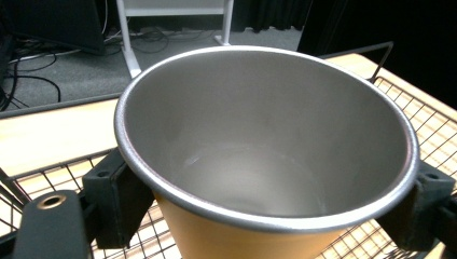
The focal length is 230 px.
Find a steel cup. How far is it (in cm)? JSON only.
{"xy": [269, 162], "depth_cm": 12.1}
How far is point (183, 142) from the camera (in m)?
0.099
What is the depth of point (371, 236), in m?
0.219
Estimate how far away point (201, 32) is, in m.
1.960
